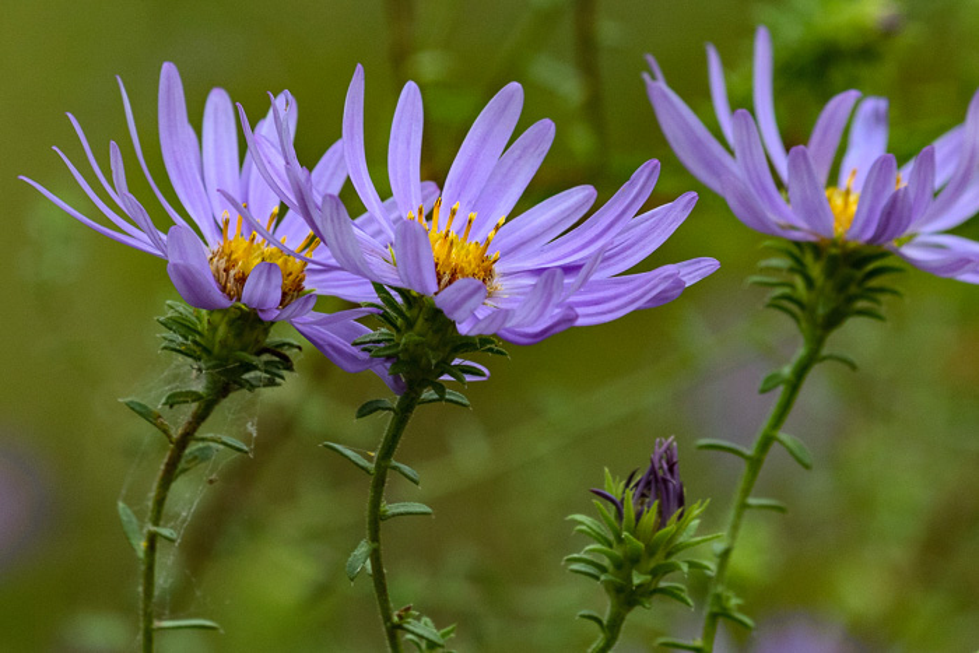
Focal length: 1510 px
What's the grasp width for the purple petal seen at (x=183, y=153)? 0.3 cm
how long is the thing, the purple aster flower seen at (x=477, y=230) 3.4 cm
How long would a straight line from the purple petal seen at (x=183, y=153) to the yellow disc floret seen at (x=255, y=253) be? 1.0 cm
What's the as-the-crow-flies distance from the lavender ray petal seen at (x=483, y=147) to the purple aster flower seen at (x=477, y=230)? 0.8 cm
I'm curious how long the purple petal seen at (x=183, y=153) is. 1.5 cm
The lavender ray petal seen at (x=483, y=147): how wide? 0.3 cm
How long is the green calyx seen at (x=825, y=283), measured along its longest visible side? 1.3 cm
